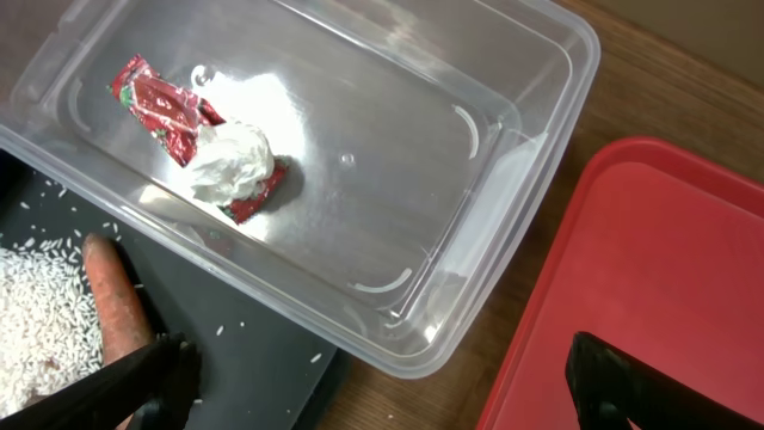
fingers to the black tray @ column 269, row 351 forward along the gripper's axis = 11.7 centimeters
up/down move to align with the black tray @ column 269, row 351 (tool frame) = down: 11.9 centimeters
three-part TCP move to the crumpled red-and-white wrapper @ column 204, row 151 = left: 10.2 centimeters; up: 0.8 centimeters; forward: 14.6 centimeters
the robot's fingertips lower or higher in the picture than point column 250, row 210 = lower
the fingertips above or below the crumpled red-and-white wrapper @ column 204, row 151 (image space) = below
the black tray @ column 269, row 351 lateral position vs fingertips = left: 7.3 centimeters
